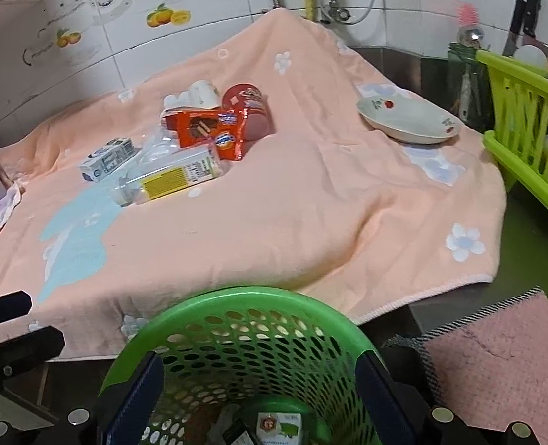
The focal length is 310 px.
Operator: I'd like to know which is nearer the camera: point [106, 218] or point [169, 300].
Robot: point [169, 300]
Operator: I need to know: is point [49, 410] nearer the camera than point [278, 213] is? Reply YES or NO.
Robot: NO
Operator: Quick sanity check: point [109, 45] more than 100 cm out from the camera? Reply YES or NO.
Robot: NO
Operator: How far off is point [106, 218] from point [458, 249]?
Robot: ~44.6 cm
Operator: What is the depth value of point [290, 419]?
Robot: ~33.3 cm
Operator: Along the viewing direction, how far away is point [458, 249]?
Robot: ~24.4 cm
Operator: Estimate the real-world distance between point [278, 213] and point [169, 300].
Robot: ~15.1 cm
